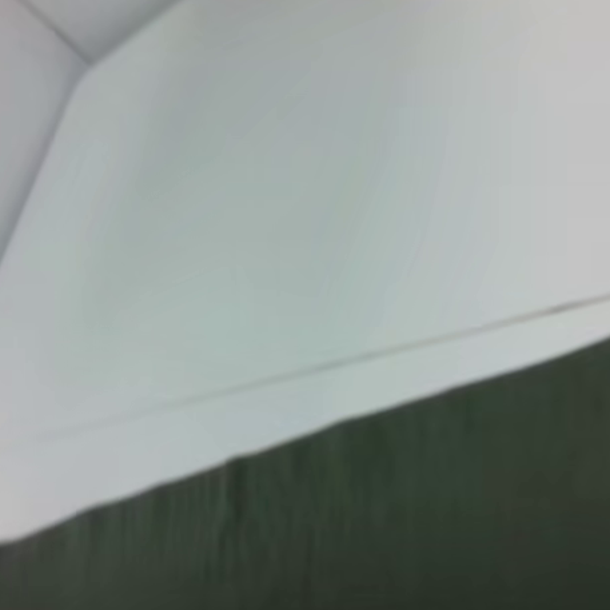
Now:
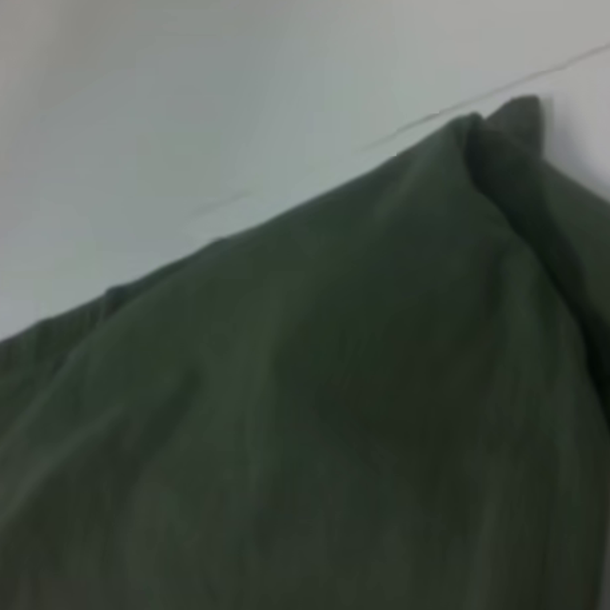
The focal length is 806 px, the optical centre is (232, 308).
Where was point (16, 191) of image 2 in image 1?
[122, 310]
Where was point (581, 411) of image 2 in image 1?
out of view
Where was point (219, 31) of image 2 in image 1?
[327, 169]
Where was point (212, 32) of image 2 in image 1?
[320, 169]
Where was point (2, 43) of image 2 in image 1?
[88, 142]
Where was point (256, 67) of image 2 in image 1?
[373, 216]
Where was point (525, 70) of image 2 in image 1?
out of view
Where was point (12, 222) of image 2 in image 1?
[121, 344]
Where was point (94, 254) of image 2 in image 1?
[215, 395]
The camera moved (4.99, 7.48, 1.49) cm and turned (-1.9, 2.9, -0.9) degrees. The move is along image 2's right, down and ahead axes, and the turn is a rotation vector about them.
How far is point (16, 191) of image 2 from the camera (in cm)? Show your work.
Match in image 1: (122, 310)
Lens distortion: small
With the camera's turn undone = (122, 310) rotated by (1.9, -2.9, 0.9) degrees = (80, 281)
Shift in y = 281 - 191 = 90 px
Pixels from centre = 281 - 308 = -27 px
Depth = (focal length * move down - pixels from centre * move ahead) / shift = (806 * 7.48 - (-27) * 1.49) / 90 = (6028.88 - (-40.23)) / 90 = 6069.11 / 90 = 67.4 cm
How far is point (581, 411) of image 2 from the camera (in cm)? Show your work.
Match in image 1: out of view, so can't triangulate
Depth by eye: about 23.3 cm
